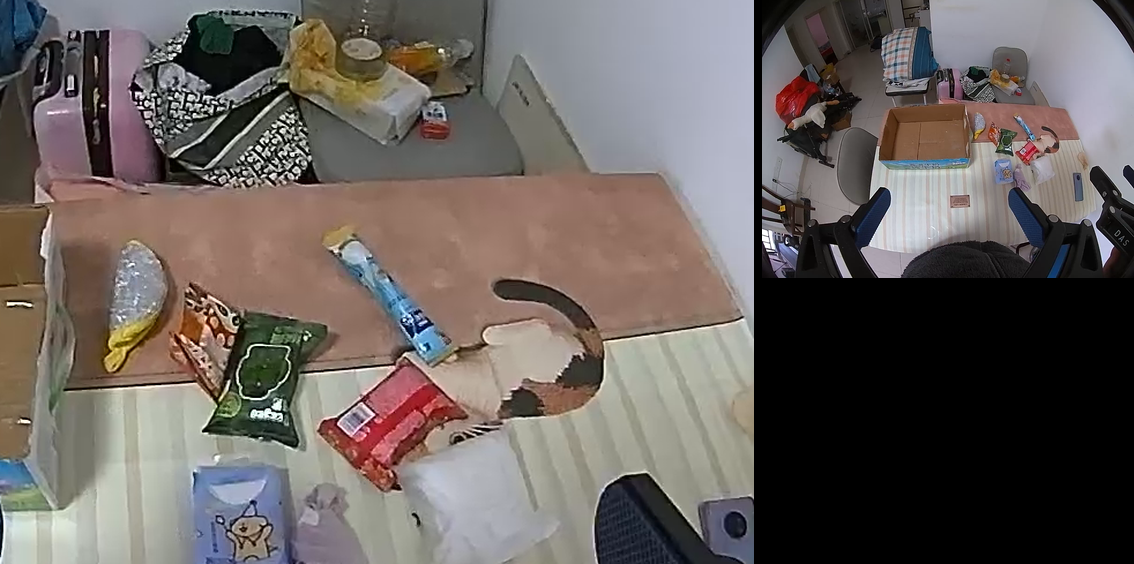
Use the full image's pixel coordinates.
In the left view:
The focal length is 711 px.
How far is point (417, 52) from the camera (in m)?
1.383
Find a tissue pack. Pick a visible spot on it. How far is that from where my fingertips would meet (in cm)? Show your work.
Where the fingertips would meet: at (303, 464), depth ≈ 12.9 cm
Tissue pack: at (240, 525), depth ≈ 53.5 cm
Ahead = object depth - fingertip depth = 53.5 - 12.9 = 40.6 cm
Right of the fingertips ≈ -4.6 cm
Down from the fingertips ≈ 16.6 cm
Distance = sqrt(ahead^2 + right^2 + down^2) = sqrt(40.6^2 + (-4.6)^2 + 16.6^2) = 44.1 cm
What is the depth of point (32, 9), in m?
1.289
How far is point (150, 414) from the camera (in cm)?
61.4
